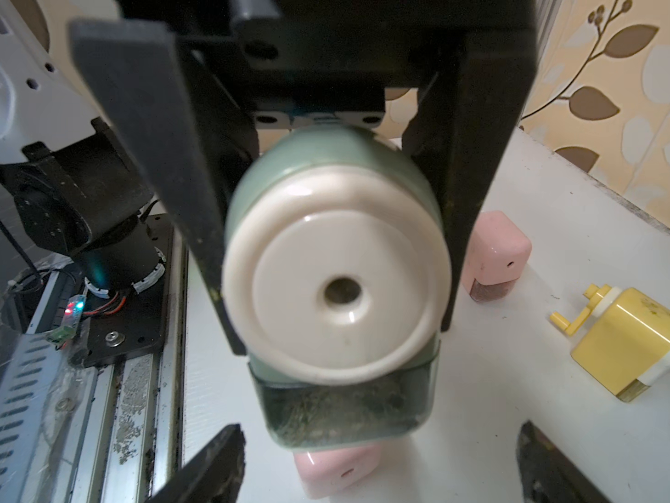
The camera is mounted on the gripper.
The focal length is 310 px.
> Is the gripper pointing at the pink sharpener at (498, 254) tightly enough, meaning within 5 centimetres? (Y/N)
N
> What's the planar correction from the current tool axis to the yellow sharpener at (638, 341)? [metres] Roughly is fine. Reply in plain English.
To center the yellow sharpener at (638, 341) on the tool axis, the gripper moves 0.22 metres to the right and 0.08 metres down.
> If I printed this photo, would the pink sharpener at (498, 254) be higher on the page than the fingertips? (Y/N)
Y.
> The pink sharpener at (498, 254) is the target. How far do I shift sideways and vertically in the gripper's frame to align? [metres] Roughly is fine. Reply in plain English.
Aligning the claw with the pink sharpener at (498, 254) in the gripper's frame takes 0.12 metres to the right and 0.04 metres down.
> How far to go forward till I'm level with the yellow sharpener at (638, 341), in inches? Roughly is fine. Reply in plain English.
Depth-wise, along the approach, the yellow sharpener at (638, 341) lies in front of the fingers by 6 inches.
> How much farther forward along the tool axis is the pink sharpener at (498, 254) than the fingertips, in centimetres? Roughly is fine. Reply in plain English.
For the fingertips to be even with the pink sharpener at (498, 254), the arm must advance 23 centimetres.
